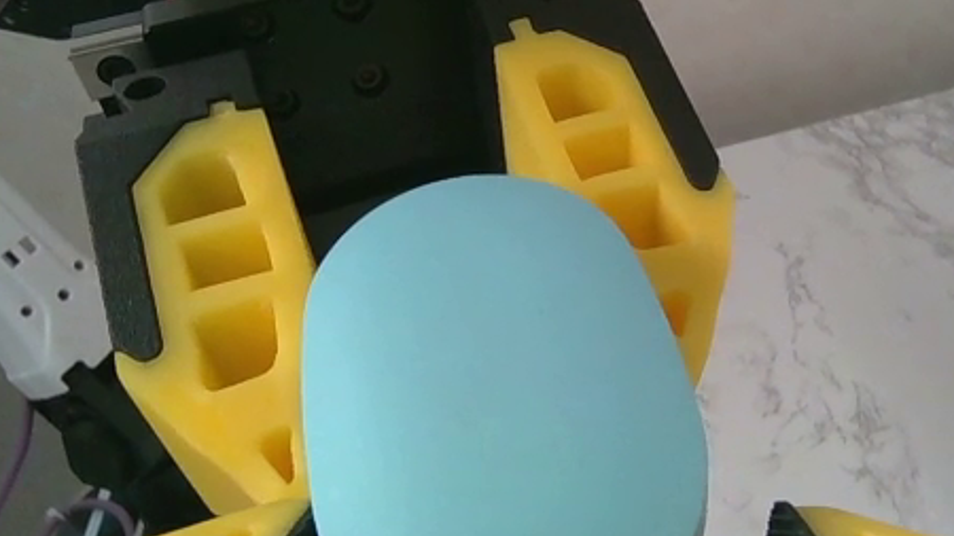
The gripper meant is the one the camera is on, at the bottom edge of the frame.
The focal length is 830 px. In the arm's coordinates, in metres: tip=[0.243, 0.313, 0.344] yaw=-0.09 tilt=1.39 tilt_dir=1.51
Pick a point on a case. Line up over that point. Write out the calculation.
Case: pixel (497, 426)
Going straight down, the gripper lands at: (561, 530)
Offset right in the image ~ -0.003 m
Offset up in the image ~ -0.001 m
Image right, in the arm's axes = (cos(yaw), sin(yaw)) = (cos(-0.09), sin(-0.09)) = (0.996, -0.090)
Image up, in the arm's axes = (-sin(yaw), cos(yaw)) = (0.090, 0.996)
Move = offset right * image right + offset up * image up = -0.003 * (0.996, -0.090) + (-0.001) * (0.090, 0.996) = (-0.003, -0.001) m
Target = tip + move = (0.243, 0.313) + (-0.003, -0.001) = (0.240, 0.312) m
Distance to move = sqrt((-0.003)**2 + (-0.001)**2) = 0.003 m
Lined up before the move (within 0.02 m)? 0.003 < 0.02, so yes
